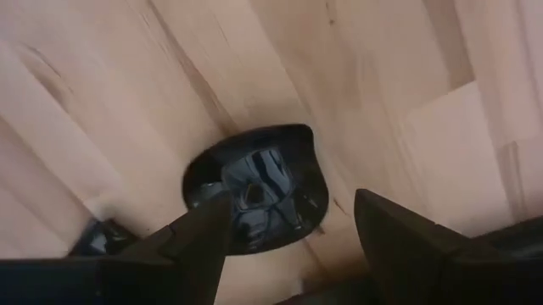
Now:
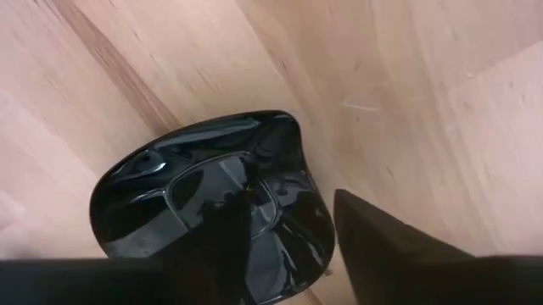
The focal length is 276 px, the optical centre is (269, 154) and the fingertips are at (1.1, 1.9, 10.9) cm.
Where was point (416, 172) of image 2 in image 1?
[380, 167]
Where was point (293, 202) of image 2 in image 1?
[304, 178]
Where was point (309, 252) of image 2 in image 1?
[311, 206]
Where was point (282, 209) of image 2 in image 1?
[297, 183]
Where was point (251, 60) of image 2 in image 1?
[284, 91]
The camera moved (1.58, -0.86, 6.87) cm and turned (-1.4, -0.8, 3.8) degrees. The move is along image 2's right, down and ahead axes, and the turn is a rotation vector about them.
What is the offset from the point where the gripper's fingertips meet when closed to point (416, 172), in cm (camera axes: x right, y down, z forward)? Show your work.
In image 1: (380, 167)
Lens distortion: small
Corrected for the turn = (380, 167) rotated by (1.4, 0.8, -3.8) degrees = (385, 153)
Parallax in x = 385 - 416 = -31 px
Pixels from centre = 385 - 269 = 116 px
Depth = (focal length * move right - pixels from centre * move ahead) / parallax = (276 * 1.58 - 116 * 6.87) / (-31) = (436.08 - 796.92) / (-31) = -360.84 / (-31) = 11.6 cm
Right of the camera = (x - centre x) * depth / focal length = (416 - 269) * 11.6 / 276 = 6.2 cm
Down from the camera = (y - centre y) * depth / focal length = (172 - 154) * 11.6 / 276 = 0.8 cm
Offset = (right, down, depth) - fingertips = (6.2, 0.8, 11.6) - (1.1, 1.9, 10.9) = (5.1, -1.1, 0.7) cm
Between the fingers? no
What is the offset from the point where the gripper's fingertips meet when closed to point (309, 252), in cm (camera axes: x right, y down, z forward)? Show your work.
In image 1: (311, 206)
Lens distortion: small
Corrected for the turn = (311, 206) rotated by (1.4, 0.8, -3.8) degrees = (318, 196)
Parallax in y = 196 - 252 = -56 px
Pixels from centre = 196 - 154 = 42 px
Depth = (focal length * move down - pixels from centre * move ahead) / parallax = (276 * (-0.86) - 42 * 6.87) / (-56) = (-237.36 - 288.54) / (-56) = -525.9 / (-56) = 9.4 cm
Right of the camera = (x - centre x) * depth / focal length = (309 - 269) * 9.4 / 276 = 1.4 cm
Down from the camera = (y - centre y) * depth / focal length = (252 - 154) * 9.4 / 276 = 3.3 cm
Offset = (right, down, depth) - fingertips = (1.4, 3.3, 9.4) - (1.1, 1.9, 10.9) = (0.3, 1.4, -1.5) cm
Between the fingers? yes
